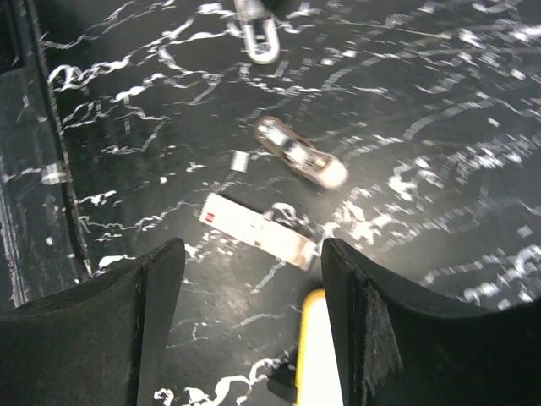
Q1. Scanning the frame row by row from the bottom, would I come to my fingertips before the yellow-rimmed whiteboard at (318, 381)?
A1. no

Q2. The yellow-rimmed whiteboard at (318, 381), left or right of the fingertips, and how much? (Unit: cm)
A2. 4.7 to the right

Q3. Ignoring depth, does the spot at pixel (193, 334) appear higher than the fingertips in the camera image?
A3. no

